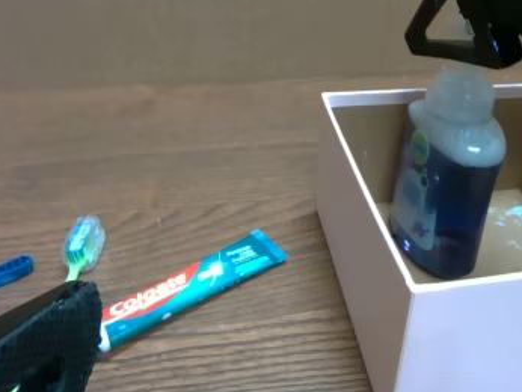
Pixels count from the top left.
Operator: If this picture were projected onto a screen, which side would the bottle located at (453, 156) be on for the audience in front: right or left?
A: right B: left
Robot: A
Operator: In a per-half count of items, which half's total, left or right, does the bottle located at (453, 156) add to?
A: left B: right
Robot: B
